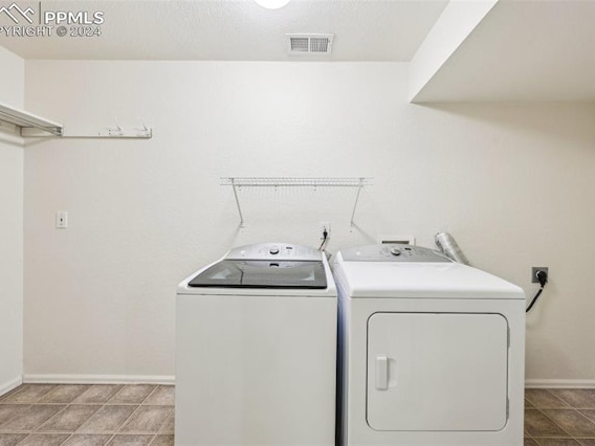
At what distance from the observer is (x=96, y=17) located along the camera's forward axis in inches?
71.8

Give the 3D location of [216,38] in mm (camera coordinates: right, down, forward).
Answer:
(-510, -1168, 1963)

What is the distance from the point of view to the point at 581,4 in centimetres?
119

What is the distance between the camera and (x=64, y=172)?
2297 mm

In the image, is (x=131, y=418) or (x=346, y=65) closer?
(x=131, y=418)

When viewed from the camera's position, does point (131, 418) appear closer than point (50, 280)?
Yes

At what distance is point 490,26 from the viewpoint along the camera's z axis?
52.4 inches

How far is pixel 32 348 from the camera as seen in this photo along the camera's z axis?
2299 millimetres

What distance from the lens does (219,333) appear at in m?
1.35

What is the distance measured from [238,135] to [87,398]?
204 cm

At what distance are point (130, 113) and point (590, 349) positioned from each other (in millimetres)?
3722

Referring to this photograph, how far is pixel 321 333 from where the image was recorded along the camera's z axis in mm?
1334

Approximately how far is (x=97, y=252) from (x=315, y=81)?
2.01m

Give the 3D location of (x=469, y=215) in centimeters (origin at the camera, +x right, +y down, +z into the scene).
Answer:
(125, -6, 218)

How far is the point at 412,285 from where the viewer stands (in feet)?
4.23

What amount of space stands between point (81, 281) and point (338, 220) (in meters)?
1.93

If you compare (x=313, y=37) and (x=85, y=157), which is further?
(x=85, y=157)

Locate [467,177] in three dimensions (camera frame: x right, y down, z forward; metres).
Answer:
(1.23, -0.33, 2.17)

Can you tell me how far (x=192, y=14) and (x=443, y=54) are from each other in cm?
142

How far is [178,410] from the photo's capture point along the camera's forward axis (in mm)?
1370

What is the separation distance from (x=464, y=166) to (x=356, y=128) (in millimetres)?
826
